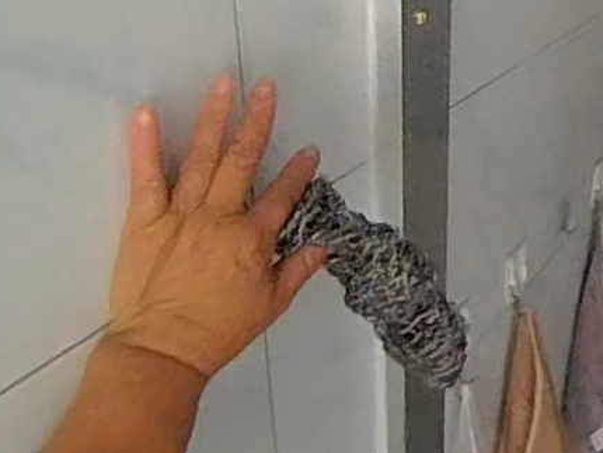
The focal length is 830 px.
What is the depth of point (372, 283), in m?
0.458
